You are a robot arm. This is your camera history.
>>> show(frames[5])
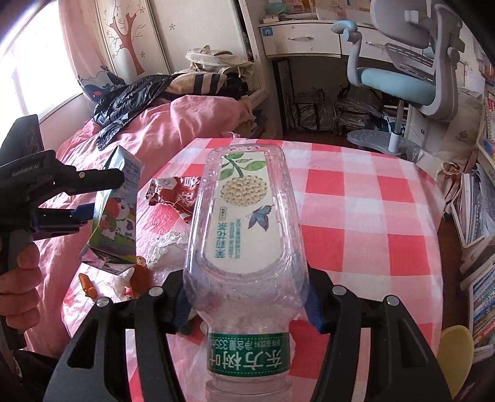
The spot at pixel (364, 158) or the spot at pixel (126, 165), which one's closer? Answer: The spot at pixel (126, 165).
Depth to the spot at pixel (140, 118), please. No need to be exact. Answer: About 52 cm.
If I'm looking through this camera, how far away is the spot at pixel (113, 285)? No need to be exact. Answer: About 17 cm.
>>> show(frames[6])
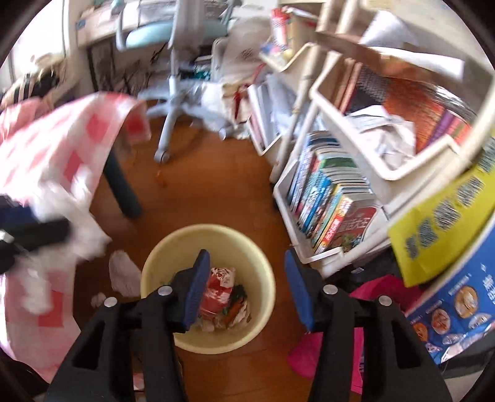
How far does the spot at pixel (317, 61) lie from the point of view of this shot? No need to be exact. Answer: About 34 cm.
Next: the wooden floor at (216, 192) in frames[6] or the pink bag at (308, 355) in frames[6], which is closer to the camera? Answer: The pink bag.
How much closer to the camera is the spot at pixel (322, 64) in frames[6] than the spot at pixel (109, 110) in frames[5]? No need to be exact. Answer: 48 cm.
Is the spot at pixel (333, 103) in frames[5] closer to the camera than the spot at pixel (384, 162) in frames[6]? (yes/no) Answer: No.
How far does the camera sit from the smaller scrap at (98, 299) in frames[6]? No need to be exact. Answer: About 40 cm.
